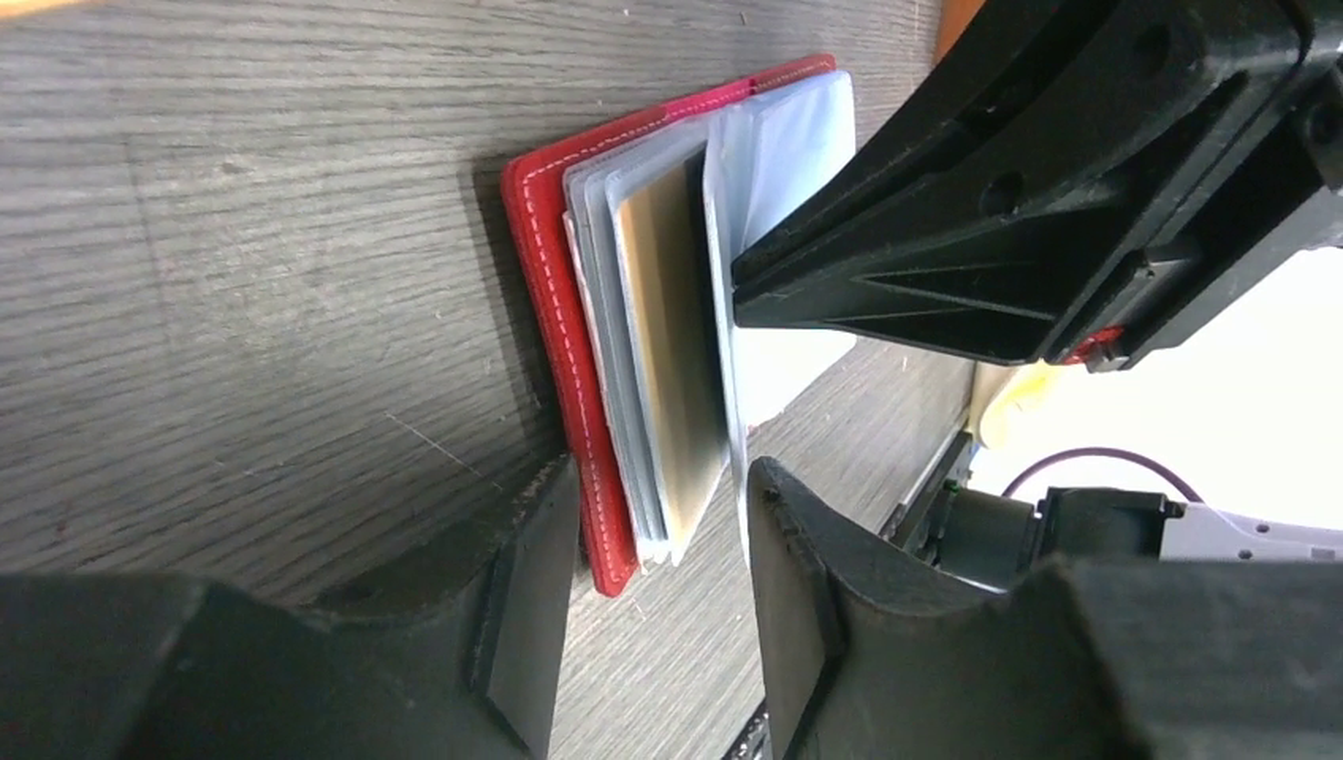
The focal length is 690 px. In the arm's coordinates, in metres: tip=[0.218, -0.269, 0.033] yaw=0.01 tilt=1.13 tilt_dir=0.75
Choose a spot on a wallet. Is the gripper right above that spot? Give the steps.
Wallet: at (613, 284)
Going straight down, the gripper lands at: (644, 462)
Offset right in the image ≈ -0.010 m
Offset up in the image ≈ 0.039 m
Image right, in the arm's axes = (cos(yaw), sin(yaw)) = (cos(0.01), sin(0.01)) = (1.000, 0.010)
Image up, in the arm's axes = (-sin(yaw), cos(yaw)) = (-0.010, 1.000)
Move = offset right × image right + offset up × image up = -0.010 × (1.000, 0.010) + 0.039 × (-0.010, 1.000) = (-0.010, 0.039) m
New position = tip + move = (0.218, -0.269) + (-0.010, 0.039) = (0.208, -0.230) m
Length of the move = √((-0.010)² + 0.039²) = 0.040 m
Lined up (within 0.02 m)? 0.040 ≥ 0.02, so no
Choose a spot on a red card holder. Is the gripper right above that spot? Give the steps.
Red card holder: at (534, 174)
Going straight down, the gripper lands at: (644, 462)
Offset right in the image ≈ -0.024 m
Offset up in the image ≈ 0.059 m
Image right, in the arm's axes = (cos(yaw), sin(yaw)) = (cos(0.01), sin(0.01)) = (1.000, 0.010)
Image up, in the arm's axes = (-sin(yaw), cos(yaw)) = (-0.010, 1.000)
Move = offset right × image right + offset up × image up = -0.024 × (1.000, 0.010) + 0.059 × (-0.010, 1.000) = (-0.025, 0.059) m
New position = tip + move = (0.218, -0.269) + (-0.025, 0.059) = (0.193, -0.210) m
Length of the move = √((-0.025)² + 0.059²) = 0.064 m
Lined up (within 0.02 m)? 0.064 ≥ 0.02, so no
